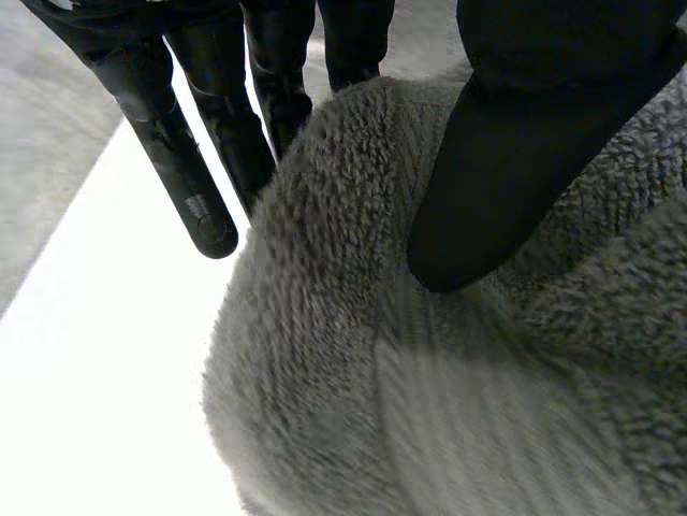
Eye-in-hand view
The spot at pixel 44,81 sits 52.4 cm from the camera.
distance from the spot at pixel 44,81 to the spot at pixel 2,192 is roughly 14.9 cm
As far as I can tell, the spot at pixel 84,134 is 56.4 cm from the camera.
